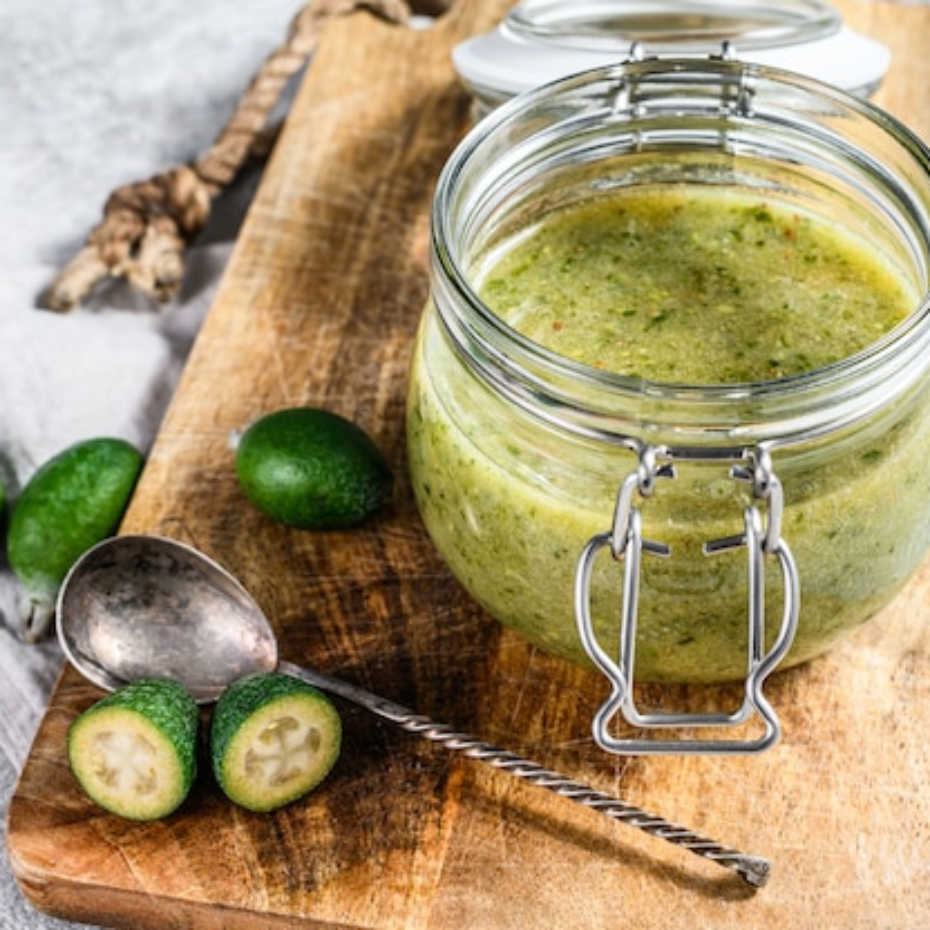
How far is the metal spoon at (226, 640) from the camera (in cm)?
61.0
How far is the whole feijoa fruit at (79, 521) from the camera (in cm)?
64.7
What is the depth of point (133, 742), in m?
0.577
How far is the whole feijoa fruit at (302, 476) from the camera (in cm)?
62.8
